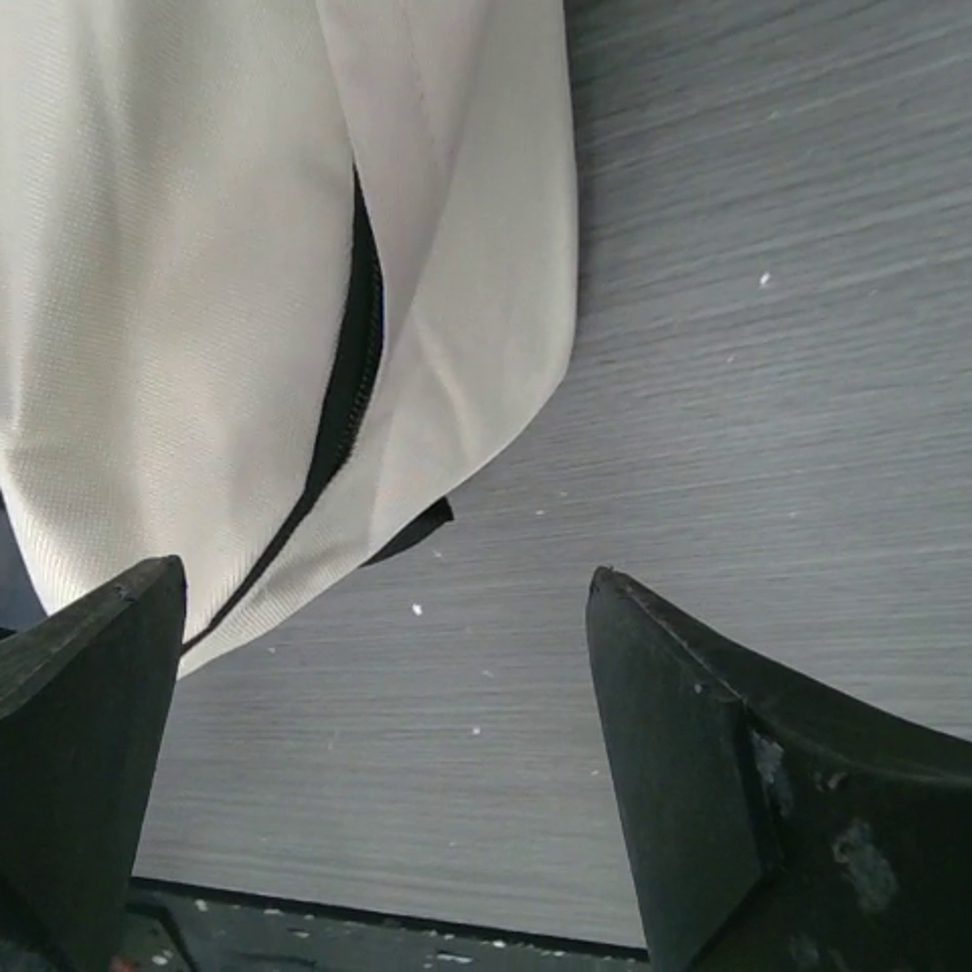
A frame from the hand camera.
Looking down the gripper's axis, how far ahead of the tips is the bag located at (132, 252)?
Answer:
6.5 cm
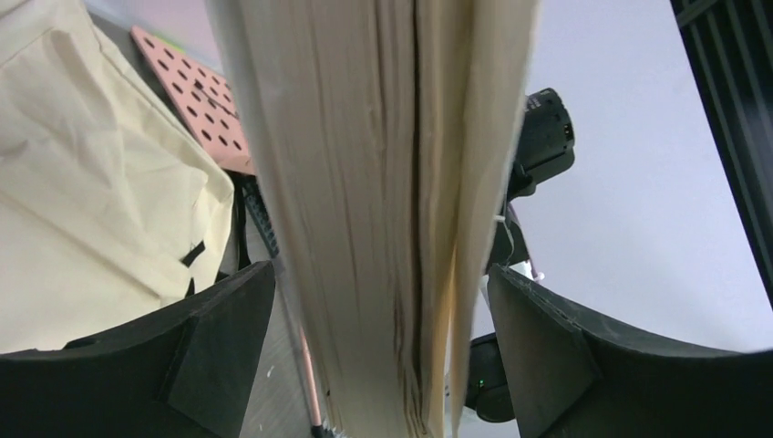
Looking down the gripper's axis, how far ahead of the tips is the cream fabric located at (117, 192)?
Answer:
17.0 cm
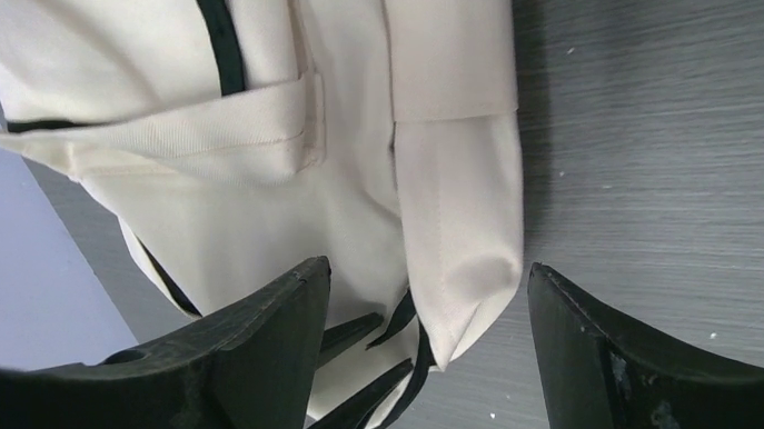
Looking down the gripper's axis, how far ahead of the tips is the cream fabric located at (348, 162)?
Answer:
6.6 cm
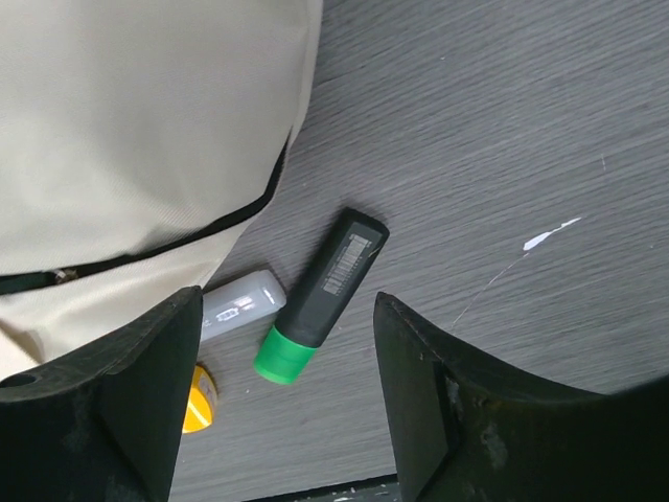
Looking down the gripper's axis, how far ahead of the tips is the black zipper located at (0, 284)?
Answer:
2.1 cm
